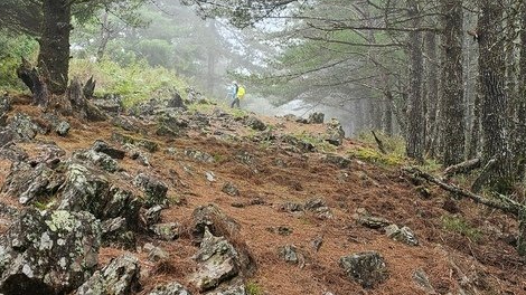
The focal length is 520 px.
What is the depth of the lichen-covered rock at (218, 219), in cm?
393.4
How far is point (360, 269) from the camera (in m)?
3.809
